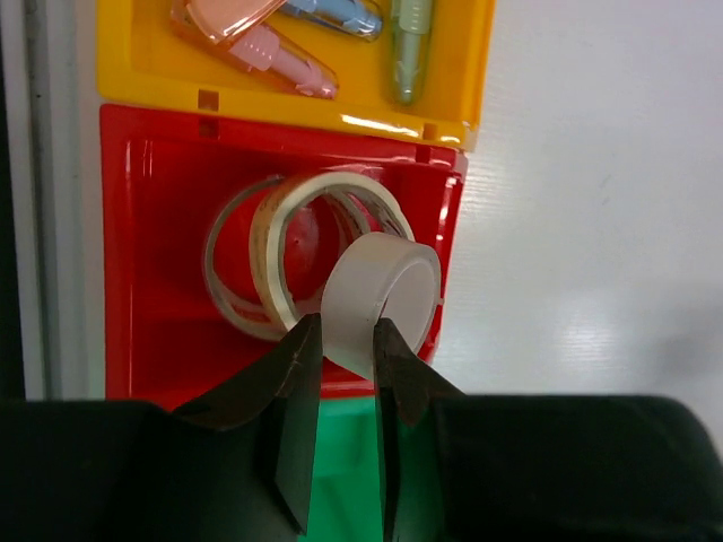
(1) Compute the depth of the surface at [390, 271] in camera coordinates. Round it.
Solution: It's 14 centimeters away.
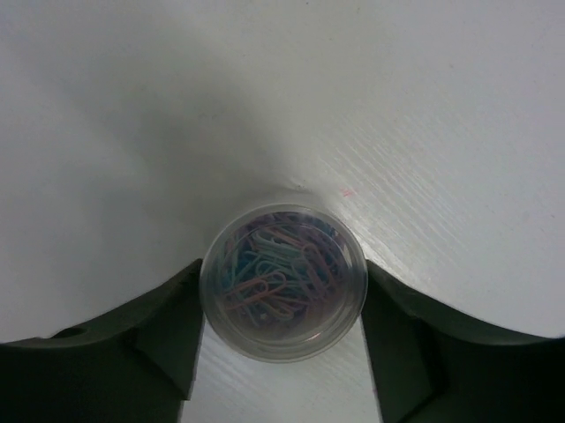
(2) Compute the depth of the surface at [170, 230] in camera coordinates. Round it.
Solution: It's 17 centimeters away.
